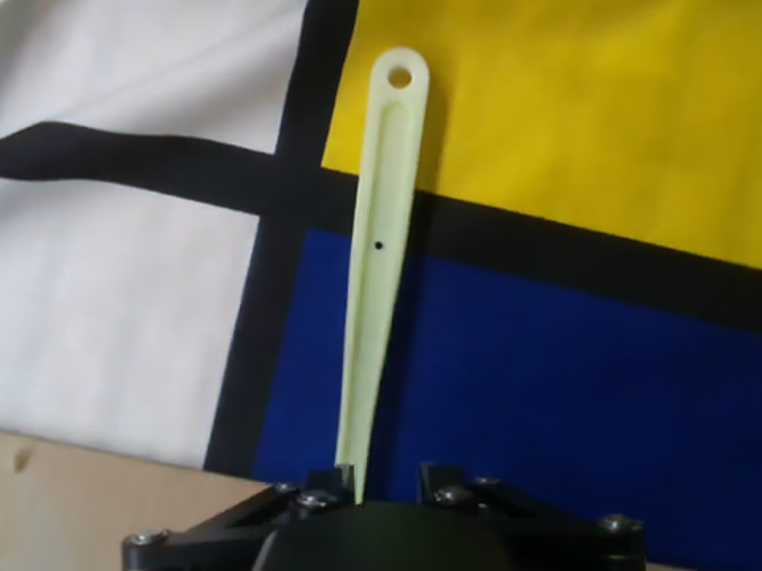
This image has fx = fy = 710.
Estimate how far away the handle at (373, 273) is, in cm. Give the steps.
Actual size: about 2.1 cm
Edge pixels: (349, 271), (400, 277)
Apparent size = sqrt((400 - 349)^2 + (277 - 271)^2) = 51 px
Distance = focal length * actual size / apparent size = 710 * 2.1 / 51 = 29.2 cm
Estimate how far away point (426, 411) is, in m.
0.304
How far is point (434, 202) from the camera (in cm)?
30.2
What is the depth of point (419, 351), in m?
0.303
